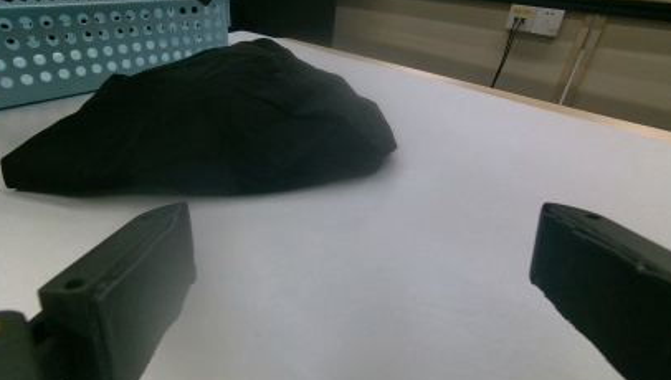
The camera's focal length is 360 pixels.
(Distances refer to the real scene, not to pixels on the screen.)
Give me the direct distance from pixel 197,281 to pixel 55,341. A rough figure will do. about 12 cm
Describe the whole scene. A dark piece of fabric lies on a white table, with a blue-green perforated plastic basket behind it. Two dark gripper fingers reach in from the left and right edges. A wall with a socket and a cable is visible in the background.
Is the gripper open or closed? Open
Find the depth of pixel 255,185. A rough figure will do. about 24 cm
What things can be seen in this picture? There is a dark cloth, a perforated plastic basket, a white table, two gripper fingers, and a wall socket with a cable.
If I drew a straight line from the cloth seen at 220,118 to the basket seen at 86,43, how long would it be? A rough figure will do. about 22 cm
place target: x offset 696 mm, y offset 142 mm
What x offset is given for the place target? The x offset for the place target is 696 mm.
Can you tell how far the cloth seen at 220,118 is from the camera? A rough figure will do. about 23 cm
